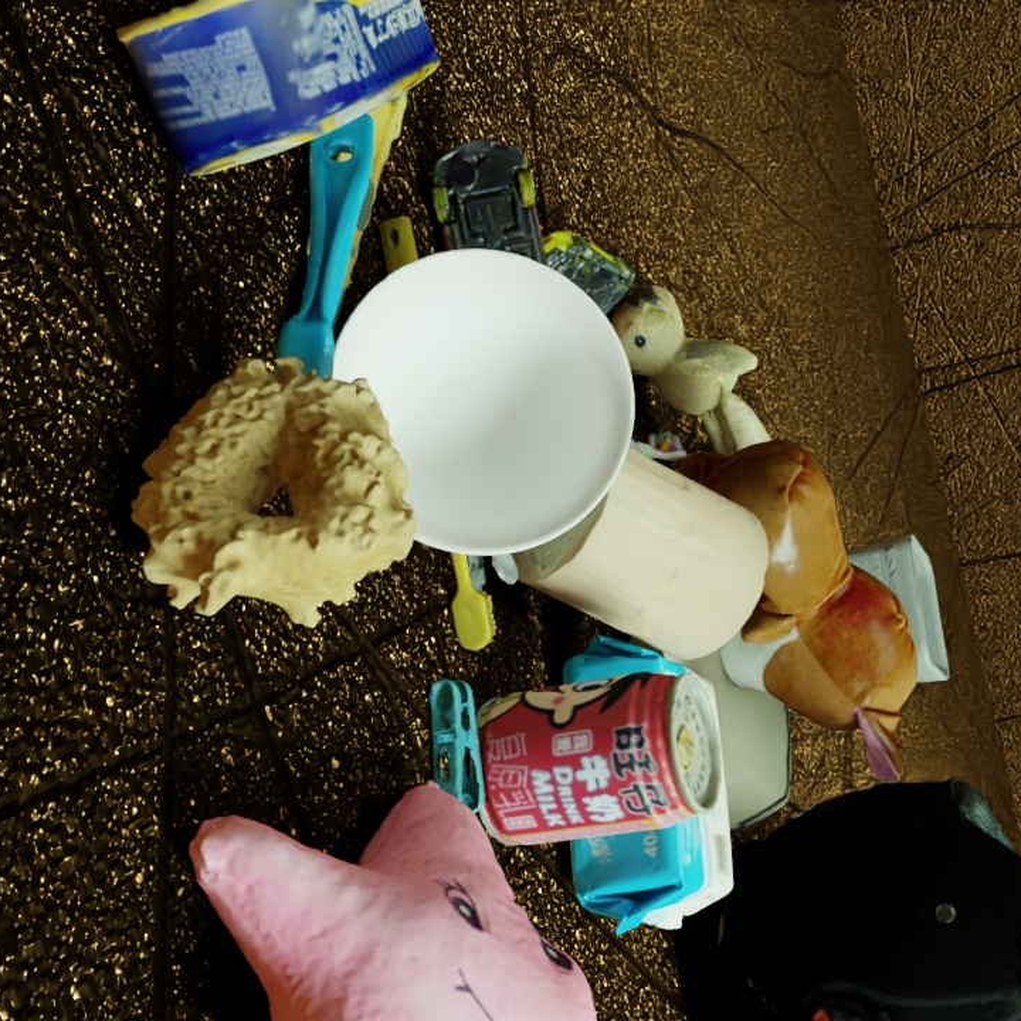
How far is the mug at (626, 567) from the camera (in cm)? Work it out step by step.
Edge pixels: (523, 551), (716, 651)
True size parallel to the image plane ≈ 10.8 cm
Size in the image = √((716 - 523)² + (651 - 551)²) = 217 px
Focal length ≈ 1300 px
Distance from the camera = focal length × true size / size in the image = 1300 × 10.8 / 217 = 64.7 cm
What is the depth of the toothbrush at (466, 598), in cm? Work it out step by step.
Edge pixels: (392, 217), (480, 648)
True size parallel to the image plane ≈ 19.2 cm
Size in the image = √((480 - 392)² + (648 - 217)²) = 440 px
Distance from the camera = focal length × true size / size in the image = 1300 × 19.2 / 440 = 56.7 cm
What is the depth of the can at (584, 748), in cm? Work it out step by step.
Edge pixels: (481, 770), (718, 738)
True size parallel to the image plane ≈ 10.3 cm
Size in the image = √((718 - 481)² + (770 - 738)²) = 239 px
Distance from the camera = focal length × true size / size in the image = 1300 × 10.3 / 239 = 56.0 cm
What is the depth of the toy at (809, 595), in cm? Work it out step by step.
Edge pixels: (799, 446), (878, 780)
True size parallel to the image plane ≈ 20.2 cm
Size in the image = √((878 - 799)² + (780 - 446)²) = 343 px
Distance from the camera = focal length × true size / size in the image = 1300 × 20.2 / 343 = 76.6 cm
